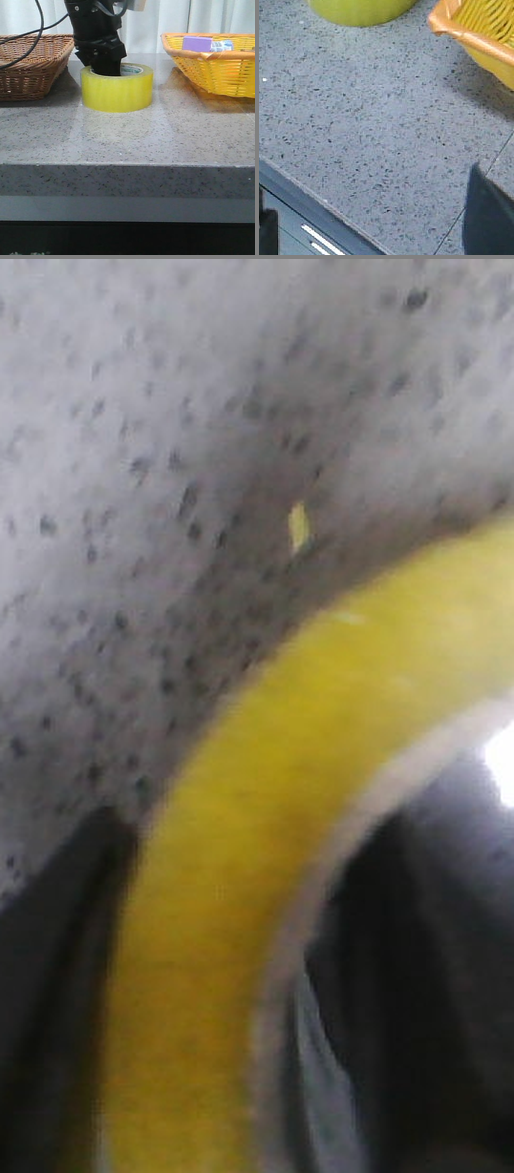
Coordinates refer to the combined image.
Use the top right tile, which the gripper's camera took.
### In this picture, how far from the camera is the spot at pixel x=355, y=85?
0.360 metres

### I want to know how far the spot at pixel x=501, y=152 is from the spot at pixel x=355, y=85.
0.117 metres

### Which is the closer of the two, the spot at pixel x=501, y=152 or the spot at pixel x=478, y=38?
the spot at pixel x=478, y=38

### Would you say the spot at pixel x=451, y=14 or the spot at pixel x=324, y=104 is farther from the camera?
the spot at pixel x=324, y=104

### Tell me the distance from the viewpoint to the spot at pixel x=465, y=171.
0.329 metres

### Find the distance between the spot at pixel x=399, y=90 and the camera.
0.359 metres

